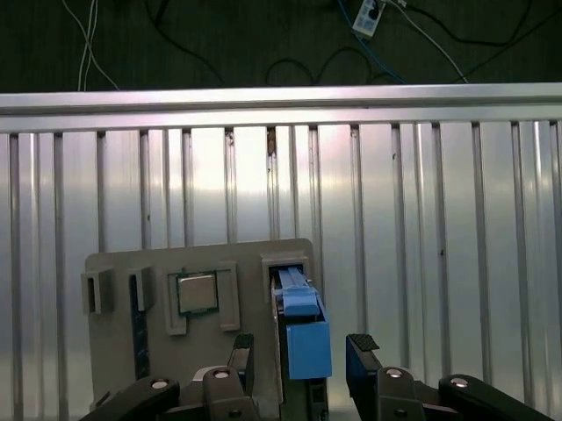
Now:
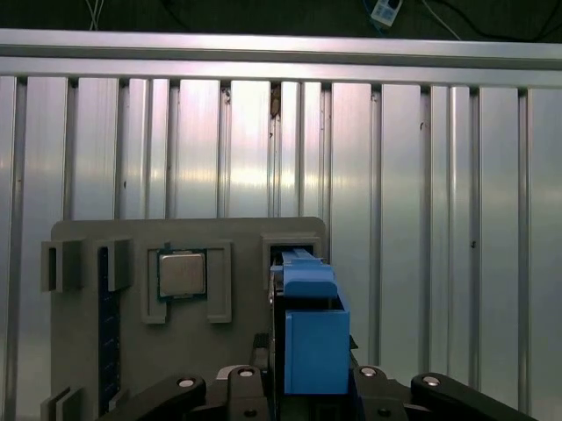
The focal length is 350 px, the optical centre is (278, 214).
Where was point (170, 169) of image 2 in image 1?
[187, 202]
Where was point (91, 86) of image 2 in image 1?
[116, 137]
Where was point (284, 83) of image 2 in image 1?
[277, 127]
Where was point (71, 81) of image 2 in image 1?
[99, 133]
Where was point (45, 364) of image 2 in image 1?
[90, 371]
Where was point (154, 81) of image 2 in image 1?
[169, 130]
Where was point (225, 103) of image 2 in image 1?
[229, 145]
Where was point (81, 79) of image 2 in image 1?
[107, 132]
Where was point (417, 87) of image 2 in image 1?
[388, 125]
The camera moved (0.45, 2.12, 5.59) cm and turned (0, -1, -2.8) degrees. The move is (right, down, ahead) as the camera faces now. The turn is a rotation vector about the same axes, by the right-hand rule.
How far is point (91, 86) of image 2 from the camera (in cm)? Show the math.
Same point in image 1: (116, 137)
Lens distortion: small
With the camera's turn undone = (116, 137) rotated by (0, 1, 2.8) degrees = (127, 130)
Disparity in y = 130 - 86 = 44 px
Pixels from centre = 130 - 214 = -84 px
Depth = (focal length * move down - pixels from centre * move ahead) / disparity = (350 * 2.12 - (-84) * 5.59) / 44 = (742 - (-469.56)) / 44 = 1211.56 / 44 = 27.5 cm
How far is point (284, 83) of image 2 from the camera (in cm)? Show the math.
Same point in image 1: (277, 127)
Lens distortion: small
With the camera's turn undone = (277, 127) rotated by (0, 1, 2.8) degrees = (287, 127)
Disparity in y = 127 - 83 = 44 px
Pixels from centre = 127 - 214 = -87 px
Depth = (focal length * move down - pixels from centre * move ahead) / disparity = (350 * 2.12 - (-87) * 5.59) / 44 = (742 - (-486.33)) / 44 = 1228.33 / 44 = 27.9 cm
